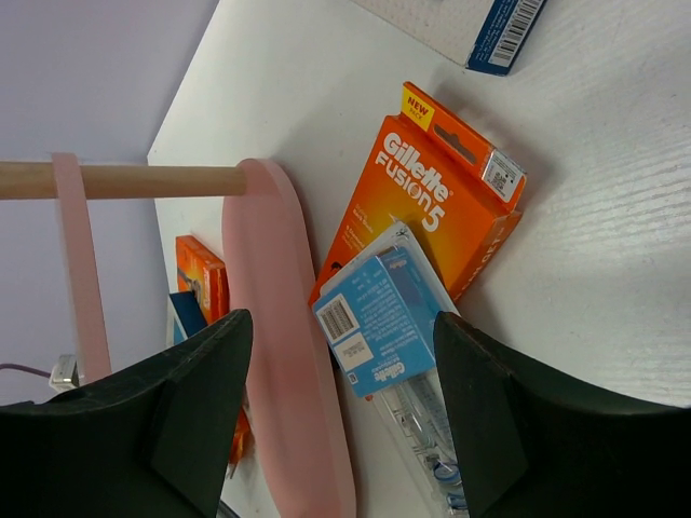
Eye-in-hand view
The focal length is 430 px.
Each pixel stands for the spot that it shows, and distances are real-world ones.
The Euclidean distance from point (230, 52) to point (659, 346) measures 0.503 m.
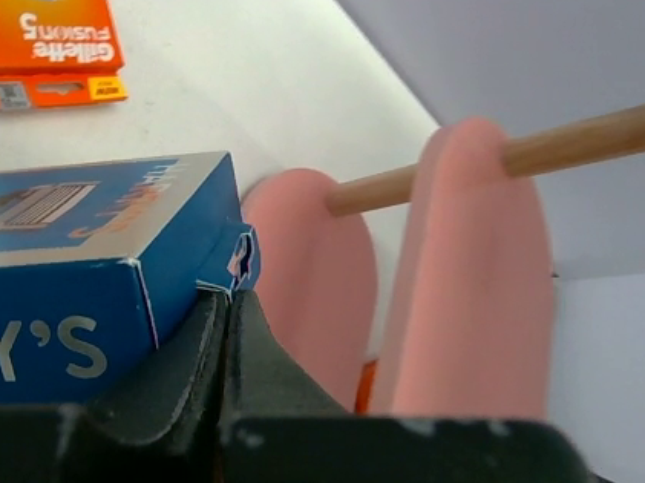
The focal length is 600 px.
The Euclidean distance from point (340, 82) to point (397, 105) measures 0.109 m.
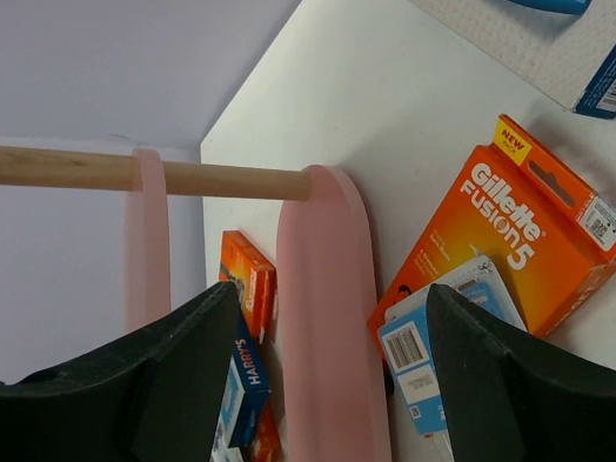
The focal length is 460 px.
The Euclidean distance from point (543, 278) to point (44, 357) measures 0.894 m.
